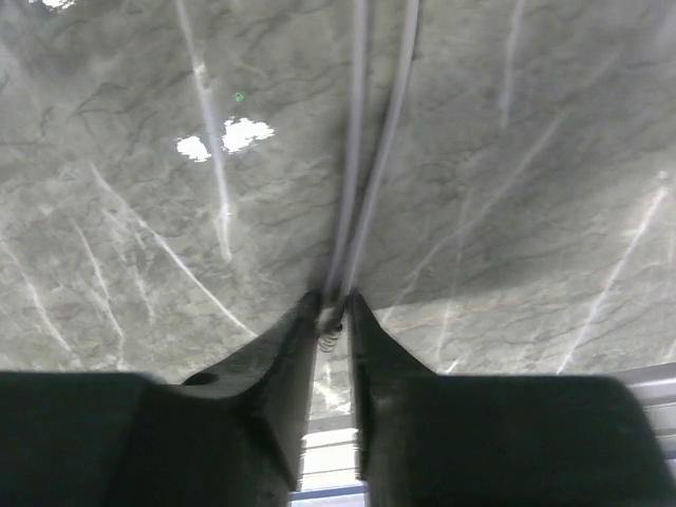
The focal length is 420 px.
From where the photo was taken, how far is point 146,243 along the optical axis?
13.9cm

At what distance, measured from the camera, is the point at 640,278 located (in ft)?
0.45

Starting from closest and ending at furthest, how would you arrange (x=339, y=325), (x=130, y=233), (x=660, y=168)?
(x=660, y=168) < (x=130, y=233) < (x=339, y=325)

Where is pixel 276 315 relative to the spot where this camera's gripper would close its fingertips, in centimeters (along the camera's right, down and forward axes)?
(-2.1, 0.6, 0.9)

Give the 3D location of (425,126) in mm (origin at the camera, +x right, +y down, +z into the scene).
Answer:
(21, -33, 108)

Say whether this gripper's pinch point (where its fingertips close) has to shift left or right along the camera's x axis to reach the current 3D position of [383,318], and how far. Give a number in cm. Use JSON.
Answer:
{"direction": "right", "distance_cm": 2.0}

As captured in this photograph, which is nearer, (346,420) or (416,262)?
(416,262)

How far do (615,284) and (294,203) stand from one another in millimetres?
110

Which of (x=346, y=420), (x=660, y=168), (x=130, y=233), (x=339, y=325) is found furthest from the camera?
(x=346, y=420)

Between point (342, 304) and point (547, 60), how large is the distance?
0.10m

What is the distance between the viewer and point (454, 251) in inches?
5.26

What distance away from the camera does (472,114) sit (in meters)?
0.11

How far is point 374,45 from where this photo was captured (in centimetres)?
9.7

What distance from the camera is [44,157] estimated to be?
121 millimetres

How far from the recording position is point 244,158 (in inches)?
4.62

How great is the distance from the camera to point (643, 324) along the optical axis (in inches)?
5.90

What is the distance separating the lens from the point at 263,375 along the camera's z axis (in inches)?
3.02

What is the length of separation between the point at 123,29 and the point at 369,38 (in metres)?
0.06

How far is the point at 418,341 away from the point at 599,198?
8.1 centimetres

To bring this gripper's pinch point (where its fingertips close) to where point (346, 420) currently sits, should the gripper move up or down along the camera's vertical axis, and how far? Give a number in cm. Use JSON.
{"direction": "down", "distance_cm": 6.5}

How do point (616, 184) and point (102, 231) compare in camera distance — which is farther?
point (102, 231)

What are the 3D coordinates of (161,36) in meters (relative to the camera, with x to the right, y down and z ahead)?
(-0.044, -0.051, 0.098)

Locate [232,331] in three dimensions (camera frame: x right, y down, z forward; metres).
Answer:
(-0.045, 0.032, 0.165)

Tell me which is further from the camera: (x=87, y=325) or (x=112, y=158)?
(x=87, y=325)

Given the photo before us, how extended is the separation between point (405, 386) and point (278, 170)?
0.10 m

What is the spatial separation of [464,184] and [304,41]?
0.06m

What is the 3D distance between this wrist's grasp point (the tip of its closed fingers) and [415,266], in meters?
0.03
